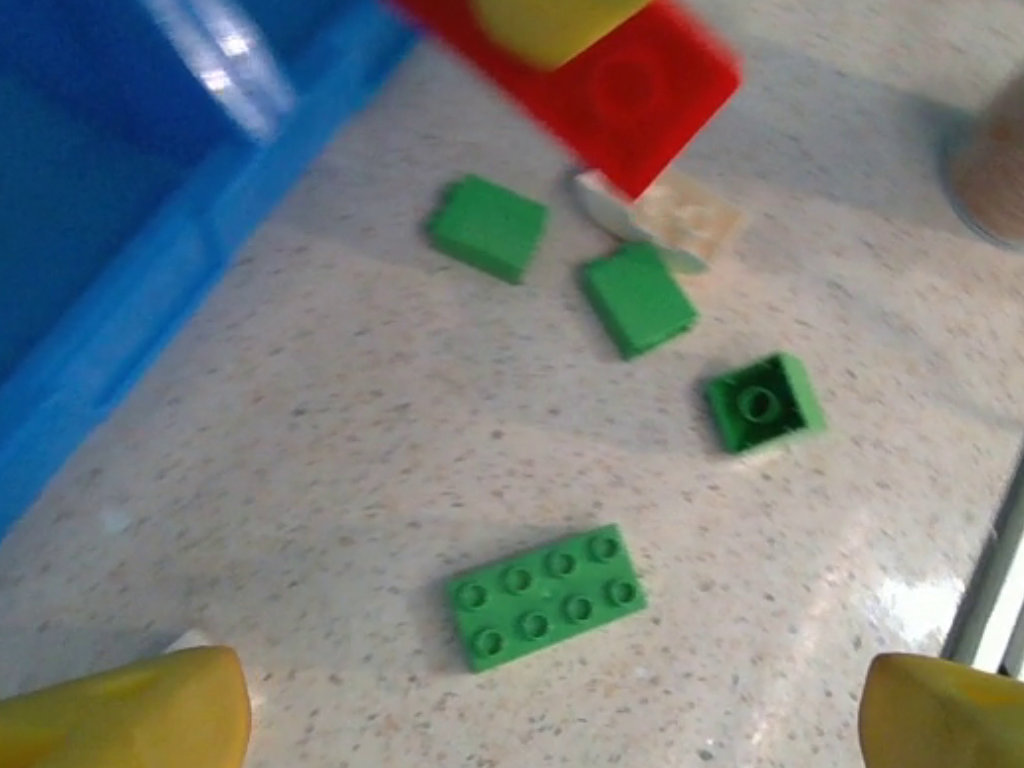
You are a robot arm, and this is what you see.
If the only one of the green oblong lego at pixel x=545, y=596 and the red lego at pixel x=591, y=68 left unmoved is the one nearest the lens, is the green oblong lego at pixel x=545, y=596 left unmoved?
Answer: no
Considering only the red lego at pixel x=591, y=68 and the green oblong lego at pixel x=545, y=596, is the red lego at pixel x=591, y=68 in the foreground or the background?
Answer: the foreground
